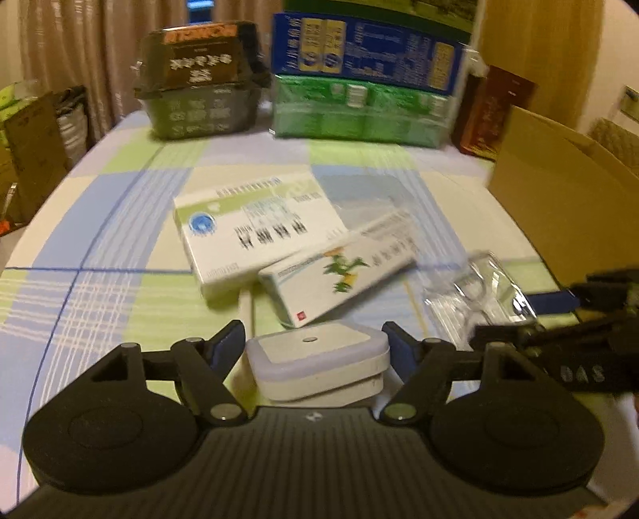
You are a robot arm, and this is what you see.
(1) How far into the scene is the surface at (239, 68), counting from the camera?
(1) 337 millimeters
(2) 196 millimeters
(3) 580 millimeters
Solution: (1)
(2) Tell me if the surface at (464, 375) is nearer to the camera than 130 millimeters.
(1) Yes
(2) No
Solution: (1)
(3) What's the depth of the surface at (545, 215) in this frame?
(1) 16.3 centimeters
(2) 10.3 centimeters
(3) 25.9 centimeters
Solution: (3)
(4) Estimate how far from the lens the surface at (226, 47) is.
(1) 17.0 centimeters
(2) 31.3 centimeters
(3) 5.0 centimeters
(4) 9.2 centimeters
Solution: (2)
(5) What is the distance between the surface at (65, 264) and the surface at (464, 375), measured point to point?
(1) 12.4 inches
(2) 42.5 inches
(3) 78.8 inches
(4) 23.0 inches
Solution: (1)
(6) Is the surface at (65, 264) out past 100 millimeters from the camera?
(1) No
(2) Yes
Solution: (2)
